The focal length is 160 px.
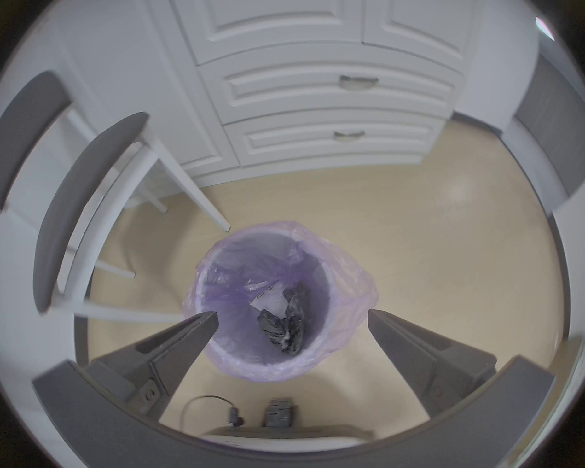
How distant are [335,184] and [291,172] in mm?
187

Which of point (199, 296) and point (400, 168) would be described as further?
point (400, 168)

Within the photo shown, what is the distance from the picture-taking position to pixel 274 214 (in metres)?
0.576

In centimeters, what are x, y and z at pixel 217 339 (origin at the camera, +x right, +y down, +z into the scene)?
(-11.9, 16.9, 21.7)

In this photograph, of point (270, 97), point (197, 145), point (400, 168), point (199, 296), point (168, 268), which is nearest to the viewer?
point (199, 296)

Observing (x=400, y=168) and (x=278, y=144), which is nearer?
(x=278, y=144)

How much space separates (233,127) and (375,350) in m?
0.777

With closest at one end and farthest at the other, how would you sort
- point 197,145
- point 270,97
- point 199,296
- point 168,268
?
1. point 199,296
2. point 270,97
3. point 197,145
4. point 168,268

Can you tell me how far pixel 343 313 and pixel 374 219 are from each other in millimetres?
407

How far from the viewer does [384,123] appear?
1.438ft

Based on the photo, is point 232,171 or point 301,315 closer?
point 301,315

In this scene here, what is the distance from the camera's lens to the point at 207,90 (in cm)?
30.5

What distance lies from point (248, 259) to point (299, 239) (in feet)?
0.345

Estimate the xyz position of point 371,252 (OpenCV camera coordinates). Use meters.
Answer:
(0.253, 0.058, 0.489)

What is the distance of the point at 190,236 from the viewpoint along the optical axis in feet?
1.875

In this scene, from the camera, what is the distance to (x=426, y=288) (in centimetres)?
42.0

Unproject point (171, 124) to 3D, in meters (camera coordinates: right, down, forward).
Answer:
(-0.370, -0.335, 0.365)

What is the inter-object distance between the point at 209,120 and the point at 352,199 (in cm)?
54.3

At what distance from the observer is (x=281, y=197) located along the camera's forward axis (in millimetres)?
603

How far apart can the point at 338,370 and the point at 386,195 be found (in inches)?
23.92

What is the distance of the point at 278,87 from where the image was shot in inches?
13.03

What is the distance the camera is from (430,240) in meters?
0.479

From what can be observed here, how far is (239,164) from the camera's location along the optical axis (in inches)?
22.55
